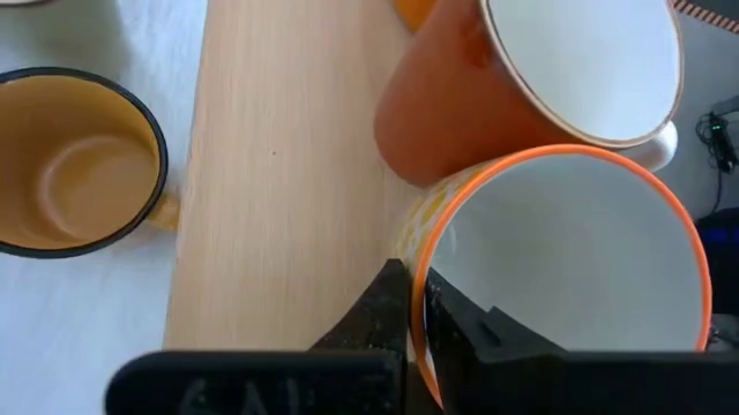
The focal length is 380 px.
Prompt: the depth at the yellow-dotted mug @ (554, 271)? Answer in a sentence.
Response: I'd estimate 14.5 centimeters.

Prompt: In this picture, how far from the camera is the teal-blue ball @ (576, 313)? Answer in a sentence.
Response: I can't find the teal-blue ball in this picture.

